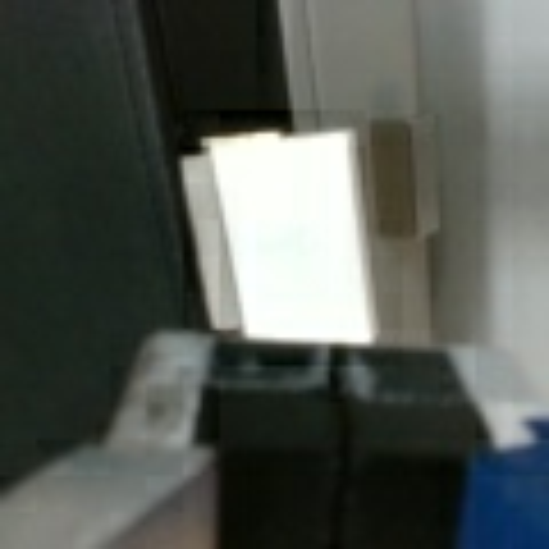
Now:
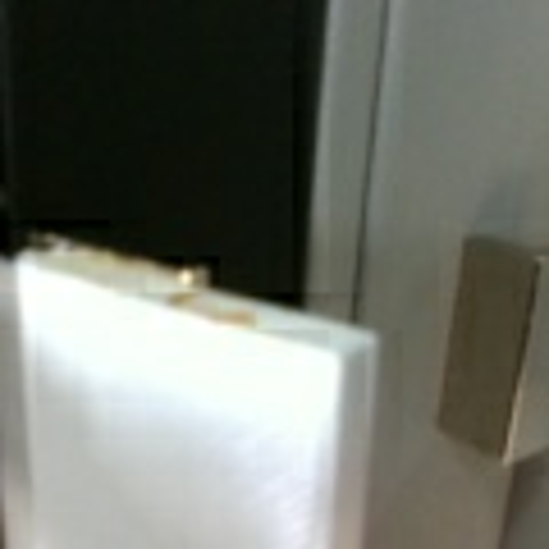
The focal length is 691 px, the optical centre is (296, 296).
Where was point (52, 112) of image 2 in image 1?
[187, 89]
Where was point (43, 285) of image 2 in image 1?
[223, 151]
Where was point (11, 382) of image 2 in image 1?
[199, 209]
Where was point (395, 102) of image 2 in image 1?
[317, 54]
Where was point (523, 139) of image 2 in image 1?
[385, 60]
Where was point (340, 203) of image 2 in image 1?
[304, 111]
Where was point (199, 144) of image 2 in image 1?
[239, 92]
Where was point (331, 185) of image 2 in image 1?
[298, 102]
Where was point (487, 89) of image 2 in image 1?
[359, 36]
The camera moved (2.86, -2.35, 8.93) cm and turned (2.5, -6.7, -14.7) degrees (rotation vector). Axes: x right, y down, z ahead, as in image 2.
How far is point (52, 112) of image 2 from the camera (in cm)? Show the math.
In image 1: (187, 89)
Lens distortion: small
With the camera's turn undone = (187, 89) rotated by (-2.5, 6.7, 14.7) degrees = (320, 112)
Shift in x = 320 - 52 = 268 px
Pixels from centre = 320 - 296 = 24 px
Depth = (focal length × move right - pixels from centre × move ahead) / shift = (691 × 2.86 - 24 × 8.93) / 268 = (1976.26 - 214.32) / 268 = 1761.94 / 268 = 6.6 cm
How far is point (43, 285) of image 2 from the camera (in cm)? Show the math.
In image 1: (223, 151)
Lens distortion: small
With the camera's turn undone = (223, 151) rotated by (-2.5, 6.7, 14.7) degrees = (338, 179)
Shift in x = 338 - 43 = 295 px
Pixels from centre = 338 - 296 = 42 px
Depth = (focal length × move right - pixels from centre × move ahead) / shift = (691 × 2.86 - 42 × 8.93) / 295 = (1976.26 - 375.06) / 295 = 1601.2 / 295 = 5.4 cm
